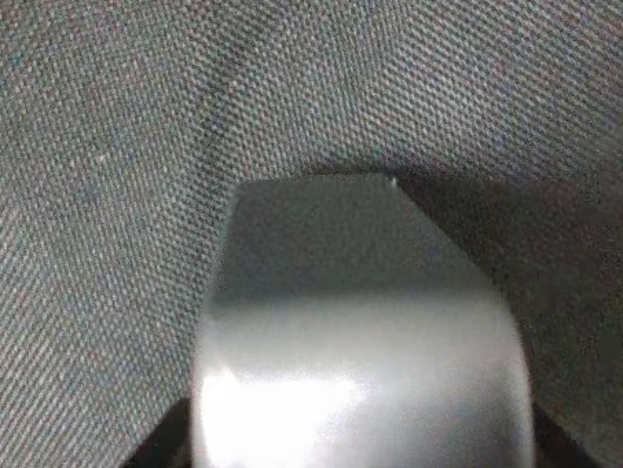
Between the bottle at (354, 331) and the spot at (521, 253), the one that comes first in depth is the bottle at (354, 331).
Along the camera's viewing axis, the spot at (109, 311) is 21.3 centimetres out.
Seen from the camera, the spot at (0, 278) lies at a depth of 21.0 centimetres.
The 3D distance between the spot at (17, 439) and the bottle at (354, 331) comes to 16.0 centimetres.
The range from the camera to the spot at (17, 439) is 22.0 centimetres.
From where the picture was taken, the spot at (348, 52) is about 20.0 centimetres away.
